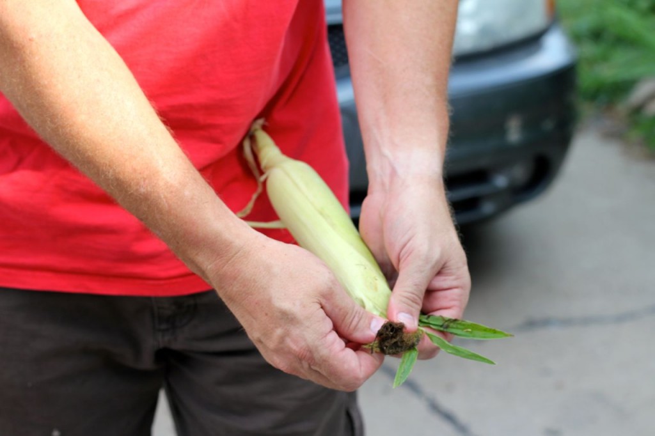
Not the pixel distance, the real one: how far is the green husk leaf seen at x=461, y=327 from the pale yellow husk seen at x=321, y=223?
The distance is about 146 mm.

Looking at the picture, what's the actual width of the pale yellow husk seen at x=321, y=223?
I'd put it at 46 mm.

How far away does the pale yellow husk seen at x=321, y=223 sit from the point where this was shot?
I'd say 1072 mm.

What's the distance to the green husk leaf seen at x=461, y=327 from the camera position?
1027 mm.

What would a ruler say the green husk leaf seen at x=461, y=327 is, lengthwise?
That's around 76 mm.

Tell me the width of the green husk leaf seen at x=461, y=327 in the real world.
The green husk leaf seen at x=461, y=327: about 14 mm.

